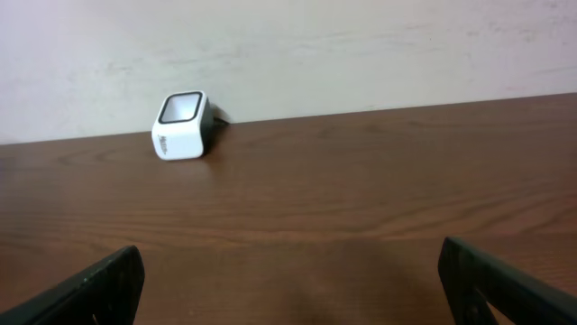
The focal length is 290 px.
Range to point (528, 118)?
The camera depth at point (528, 118) is 46.9 centimeters.
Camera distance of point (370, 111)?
Point (370, 111) has a depth from the camera of 57.1 centimeters.
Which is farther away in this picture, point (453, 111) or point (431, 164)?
Comparing how far point (453, 111) and point (431, 164) are from the camera, the farther is point (453, 111).
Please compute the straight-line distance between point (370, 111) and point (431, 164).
The segment joining point (370, 111) and point (431, 164) has a length of 20.1 centimeters.
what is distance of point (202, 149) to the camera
The z-distance from the camera to point (202, 149) is 49.0 centimeters.
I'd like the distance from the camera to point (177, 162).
Relative to the camera, point (177, 162) sits at a depth of 50.5 centimeters.
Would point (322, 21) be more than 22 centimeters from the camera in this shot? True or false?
true
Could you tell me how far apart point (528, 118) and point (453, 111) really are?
As the crow flies, point (528, 118) to point (453, 111) is 10.9 centimeters.
